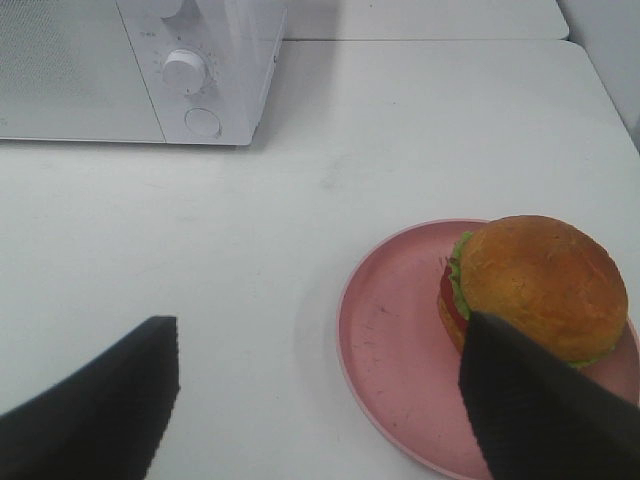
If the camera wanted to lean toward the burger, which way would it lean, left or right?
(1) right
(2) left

(1)

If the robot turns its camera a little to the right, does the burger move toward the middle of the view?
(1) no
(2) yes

(2)

